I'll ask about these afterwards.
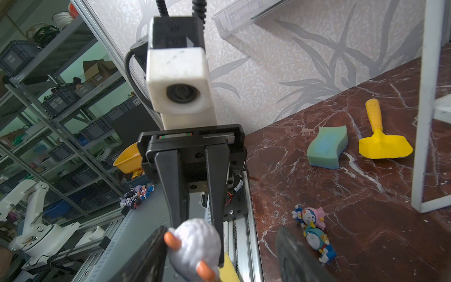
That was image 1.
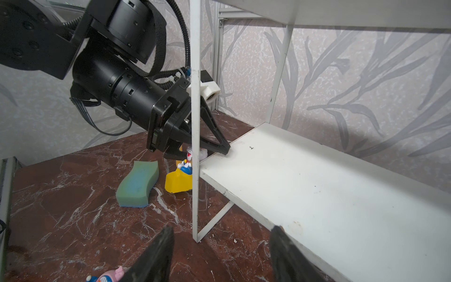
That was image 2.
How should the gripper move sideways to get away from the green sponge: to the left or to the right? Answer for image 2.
right
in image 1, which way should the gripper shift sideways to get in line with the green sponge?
right
